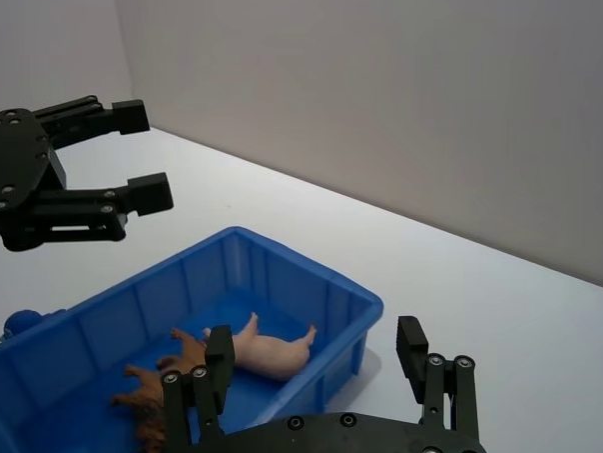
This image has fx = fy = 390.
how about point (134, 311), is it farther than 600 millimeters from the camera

nope

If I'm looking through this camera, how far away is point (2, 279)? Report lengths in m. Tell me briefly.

From the viewpoint of this photo, point (2, 279) is 0.440 meters away.

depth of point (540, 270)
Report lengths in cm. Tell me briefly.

Measured from the camera, point (540, 270) is 45.7 centimeters away.

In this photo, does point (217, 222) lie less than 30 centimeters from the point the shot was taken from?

nope

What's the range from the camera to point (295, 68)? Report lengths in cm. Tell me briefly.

The estimated depth of point (295, 68) from the camera is 58.2 centimeters.

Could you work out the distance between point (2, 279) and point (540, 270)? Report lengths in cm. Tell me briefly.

Point (2, 279) and point (540, 270) sit about 61.9 centimeters from each other.

